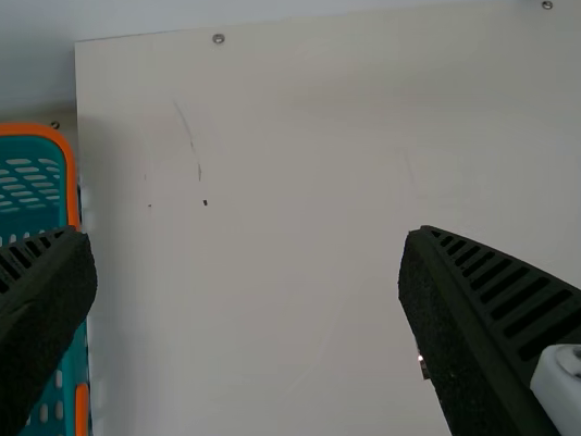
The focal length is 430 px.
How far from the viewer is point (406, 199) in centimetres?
47.3

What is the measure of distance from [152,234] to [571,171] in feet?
1.58

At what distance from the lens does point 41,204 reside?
1.806 ft

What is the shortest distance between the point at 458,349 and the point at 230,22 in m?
0.52

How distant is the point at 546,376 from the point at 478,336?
1.4 centimetres

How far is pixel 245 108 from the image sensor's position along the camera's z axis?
1.610ft

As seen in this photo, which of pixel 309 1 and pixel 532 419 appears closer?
pixel 532 419

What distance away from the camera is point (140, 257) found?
0.43 m

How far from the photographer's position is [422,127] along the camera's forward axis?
50.1 centimetres

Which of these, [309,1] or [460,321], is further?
[309,1]

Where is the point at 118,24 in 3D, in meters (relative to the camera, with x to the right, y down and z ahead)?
(-0.204, -0.229, 0.485)

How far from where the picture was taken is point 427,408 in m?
0.41

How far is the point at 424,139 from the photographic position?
497 mm

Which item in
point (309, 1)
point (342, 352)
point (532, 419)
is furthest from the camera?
point (309, 1)

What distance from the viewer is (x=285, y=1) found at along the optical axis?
501 mm

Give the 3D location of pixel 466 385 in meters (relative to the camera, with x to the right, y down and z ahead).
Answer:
(0.032, 0.031, 0.079)

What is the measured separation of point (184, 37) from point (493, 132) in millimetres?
392

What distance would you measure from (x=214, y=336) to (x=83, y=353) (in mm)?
118

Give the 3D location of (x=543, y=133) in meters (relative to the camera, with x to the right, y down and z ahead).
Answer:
(0.303, -0.102, 0.511)

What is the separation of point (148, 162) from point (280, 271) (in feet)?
0.62

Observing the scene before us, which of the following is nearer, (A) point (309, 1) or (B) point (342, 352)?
(B) point (342, 352)

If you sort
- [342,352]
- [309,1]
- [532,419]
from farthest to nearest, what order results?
[309,1] → [342,352] → [532,419]

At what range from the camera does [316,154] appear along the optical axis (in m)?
0.48
